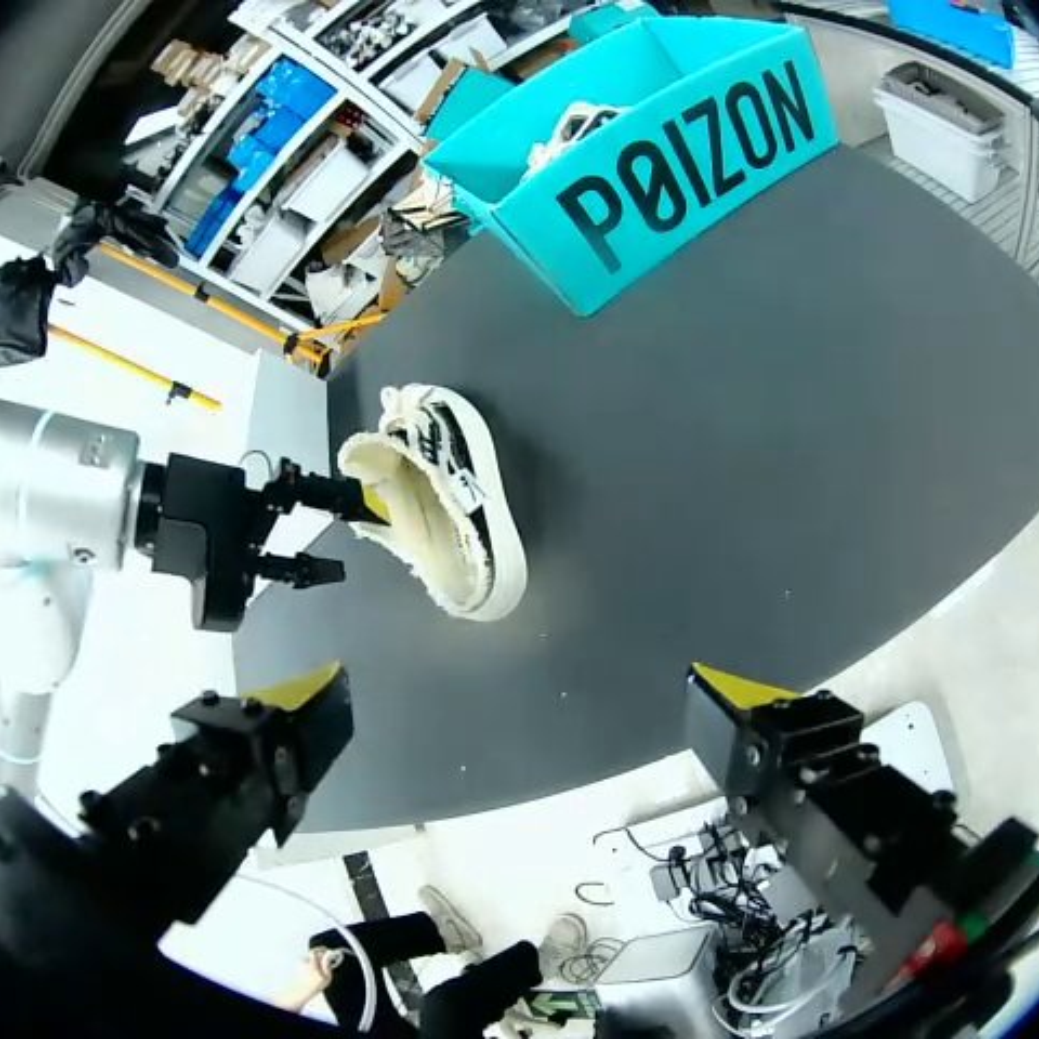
<question>The shoe @ 440,509 is how far from the camera?</question>
<answer>37.1 cm</answer>
<question>Does the shoe @ 440,509 stretch wider than 20 cm? Reply YES or NO.</question>
<answer>NO</answer>
